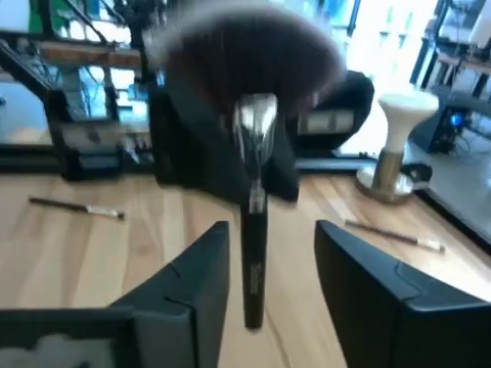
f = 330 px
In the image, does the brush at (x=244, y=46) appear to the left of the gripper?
Yes

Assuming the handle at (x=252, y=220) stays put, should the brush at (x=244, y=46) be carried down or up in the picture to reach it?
Down

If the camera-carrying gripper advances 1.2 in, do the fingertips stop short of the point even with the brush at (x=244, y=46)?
No

